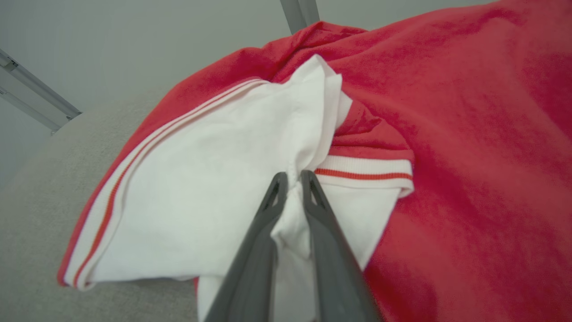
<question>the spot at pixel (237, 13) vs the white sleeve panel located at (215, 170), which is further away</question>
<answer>spot at pixel (237, 13)</answer>
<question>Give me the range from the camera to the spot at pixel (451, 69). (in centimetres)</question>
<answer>12.3</answer>
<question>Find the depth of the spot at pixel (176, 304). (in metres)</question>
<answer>0.117</answer>
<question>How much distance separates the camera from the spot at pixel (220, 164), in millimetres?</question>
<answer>110</answer>
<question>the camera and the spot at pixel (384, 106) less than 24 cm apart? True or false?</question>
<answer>true</answer>
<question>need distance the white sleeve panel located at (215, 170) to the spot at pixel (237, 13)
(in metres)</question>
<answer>0.548</answer>
